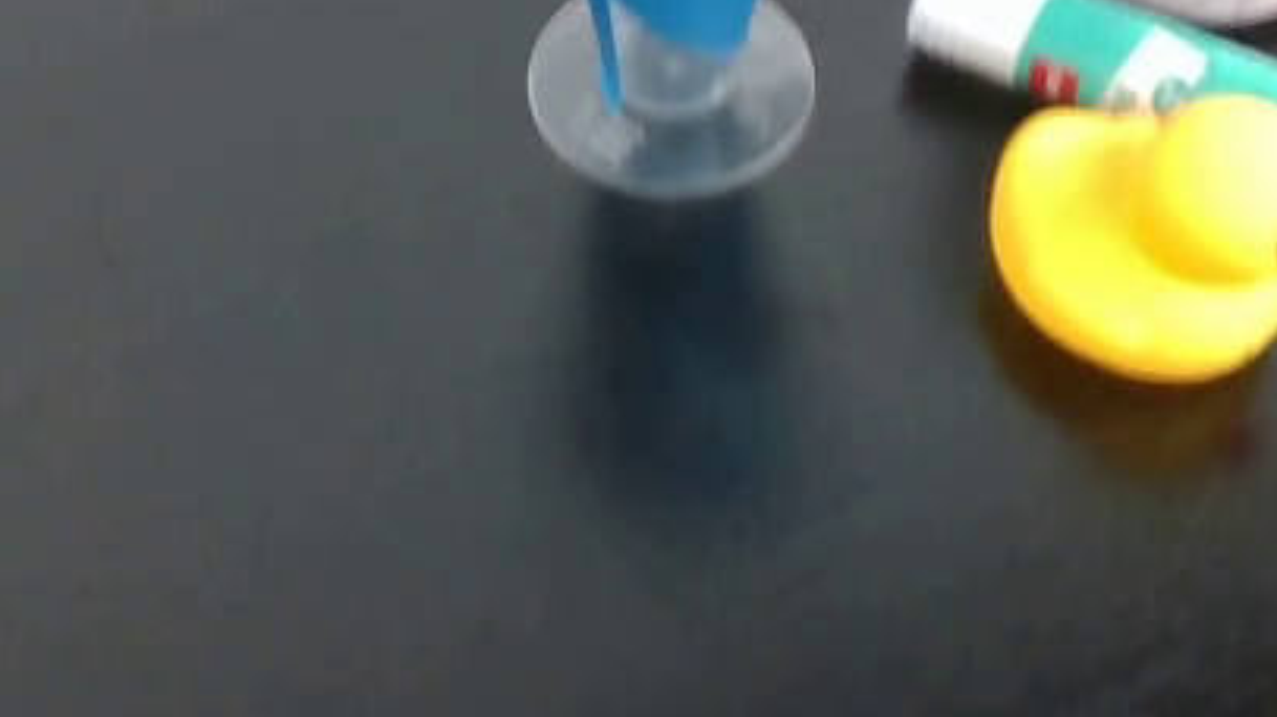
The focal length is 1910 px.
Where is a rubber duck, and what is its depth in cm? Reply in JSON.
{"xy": [1155, 237], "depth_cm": 28.8}
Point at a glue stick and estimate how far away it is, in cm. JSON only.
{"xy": [1143, 58], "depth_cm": 32.4}
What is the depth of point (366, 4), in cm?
35.7
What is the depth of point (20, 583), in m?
0.280
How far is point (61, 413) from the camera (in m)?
0.299
